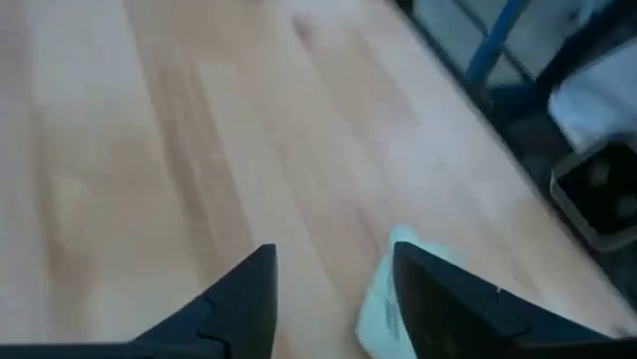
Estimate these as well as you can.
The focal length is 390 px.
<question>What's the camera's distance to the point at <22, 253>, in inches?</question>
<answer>4.8 in</answer>
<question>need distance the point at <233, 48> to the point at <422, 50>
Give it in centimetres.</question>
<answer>13.0 cm</answer>
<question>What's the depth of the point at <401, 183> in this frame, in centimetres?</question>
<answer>19.0 cm</answer>
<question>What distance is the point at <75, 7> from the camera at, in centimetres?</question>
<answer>19.7 cm</answer>
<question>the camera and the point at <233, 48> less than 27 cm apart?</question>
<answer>Yes</answer>
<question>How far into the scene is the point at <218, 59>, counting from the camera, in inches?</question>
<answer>8.1 in</answer>
